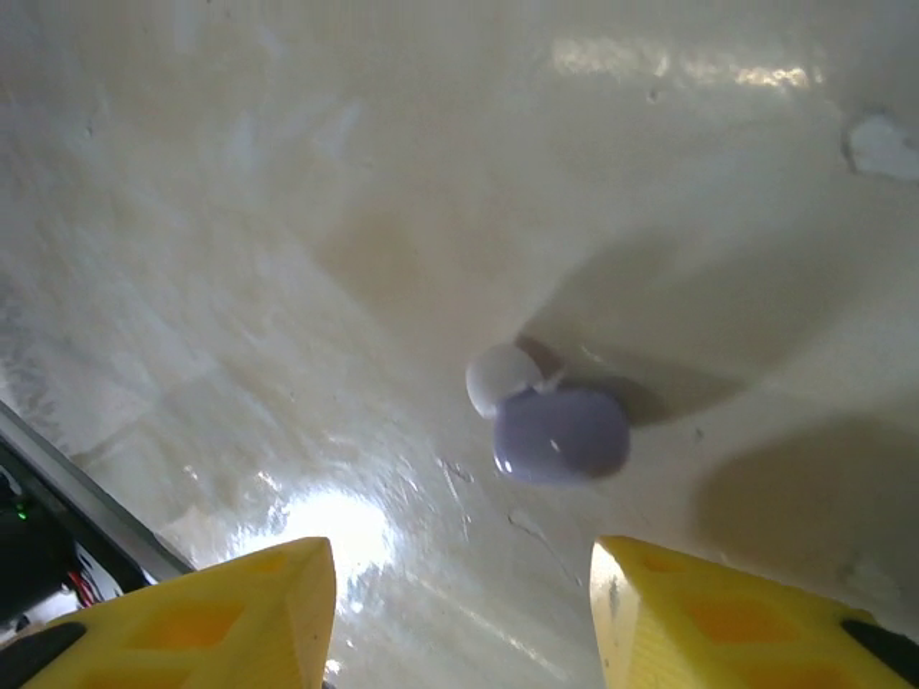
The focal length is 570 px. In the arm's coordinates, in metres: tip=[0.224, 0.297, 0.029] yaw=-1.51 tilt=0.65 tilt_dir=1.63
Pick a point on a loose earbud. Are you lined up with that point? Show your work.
Loose earbud: at (563, 434)
Going straight down, the gripper lands at: (522, 503)
Offset right in the picture ~ 0.012 m
Offset up in the picture ~ 0.026 m
Picture right, in the arm's axes = (cos(yaw), sin(yaw)) = (cos(-1.51), sin(-1.51)) = (0.061, -0.998)
Picture up, in the arm's axes = (-sin(yaw), cos(yaw)) = (0.998, 0.061)
Move = offset right * picture right + offset up * picture up = 0.012 * (0.061, -0.998) + 0.026 * (0.998, 0.061) = (0.027, -0.010) m
Goal = tip + move = (0.224, 0.297) + (0.027, -0.010) = (0.251, 0.287) m
Length of the move = sqrt(0.027**2 + (-0.010)**2) = 0.029 m
Lined up (within 0.02 m)? 0.029 >= 0.02, so no
